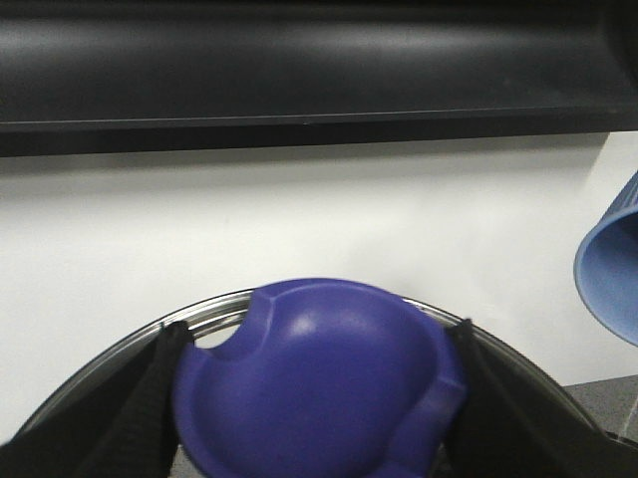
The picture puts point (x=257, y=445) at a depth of 3.9 in.
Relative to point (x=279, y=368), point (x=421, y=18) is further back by 10.9 in.
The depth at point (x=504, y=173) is 18.4 in.
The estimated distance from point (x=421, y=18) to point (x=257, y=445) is 14.4 in.
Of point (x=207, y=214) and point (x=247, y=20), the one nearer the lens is point (x=247, y=20).
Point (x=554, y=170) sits 18.8 in from the camera.
